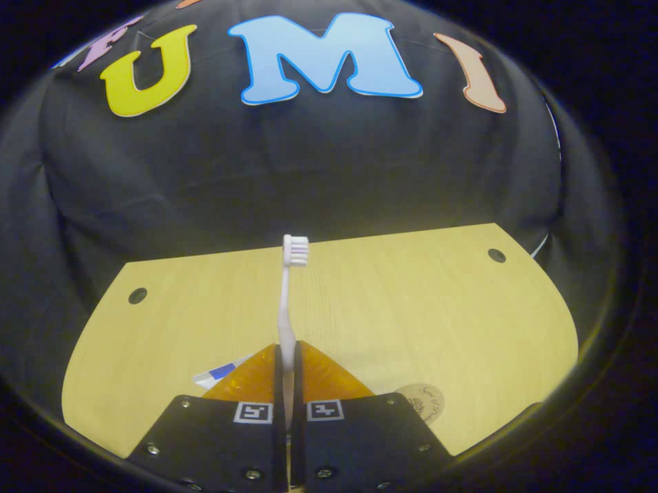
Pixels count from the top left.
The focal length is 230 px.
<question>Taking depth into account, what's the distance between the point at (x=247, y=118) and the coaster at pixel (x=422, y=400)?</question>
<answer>23.2 in.</answer>
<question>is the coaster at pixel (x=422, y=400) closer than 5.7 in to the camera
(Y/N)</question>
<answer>N.</answer>
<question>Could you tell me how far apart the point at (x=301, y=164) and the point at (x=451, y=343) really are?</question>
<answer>17.9 in.</answer>
